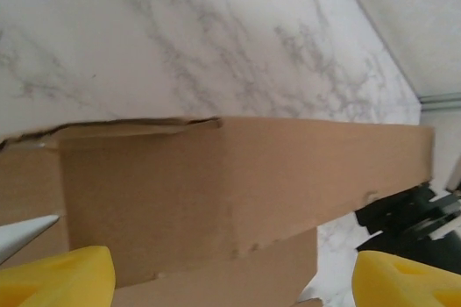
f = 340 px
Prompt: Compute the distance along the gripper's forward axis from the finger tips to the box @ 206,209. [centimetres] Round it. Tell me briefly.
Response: The gripper's remaining advance to be level with the box @ 206,209 is 2 cm.

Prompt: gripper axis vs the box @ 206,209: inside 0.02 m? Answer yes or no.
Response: Yes

